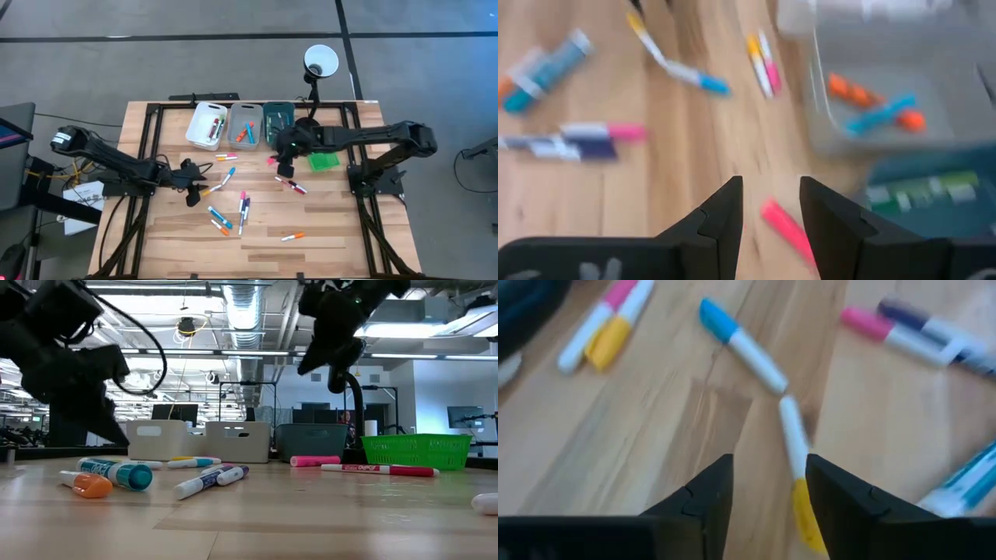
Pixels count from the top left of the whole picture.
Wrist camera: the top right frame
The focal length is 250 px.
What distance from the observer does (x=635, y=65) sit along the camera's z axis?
1.019 ft

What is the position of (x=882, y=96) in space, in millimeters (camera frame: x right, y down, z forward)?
(168, -56, 313)

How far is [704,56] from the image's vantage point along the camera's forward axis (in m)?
0.32

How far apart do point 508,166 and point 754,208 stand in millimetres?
256

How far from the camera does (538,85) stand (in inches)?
11.07

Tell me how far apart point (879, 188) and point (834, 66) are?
156mm

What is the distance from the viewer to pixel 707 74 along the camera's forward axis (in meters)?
0.31

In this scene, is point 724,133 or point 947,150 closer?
point 947,150

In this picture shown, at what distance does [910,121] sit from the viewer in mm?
290

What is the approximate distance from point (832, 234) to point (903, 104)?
264 millimetres

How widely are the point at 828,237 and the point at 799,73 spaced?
10.82 inches

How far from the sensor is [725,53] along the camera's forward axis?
1.068ft

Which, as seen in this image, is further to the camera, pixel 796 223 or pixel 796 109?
pixel 796 109

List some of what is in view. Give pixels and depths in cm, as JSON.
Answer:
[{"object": "pink marker", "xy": [786, 225], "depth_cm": 23.9}]

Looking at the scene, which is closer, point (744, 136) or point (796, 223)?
point (796, 223)

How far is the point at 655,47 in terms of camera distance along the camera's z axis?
32.0 centimetres

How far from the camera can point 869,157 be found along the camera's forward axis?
11.12 inches

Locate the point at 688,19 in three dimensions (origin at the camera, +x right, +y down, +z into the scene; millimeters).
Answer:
(-81, -166, 342)
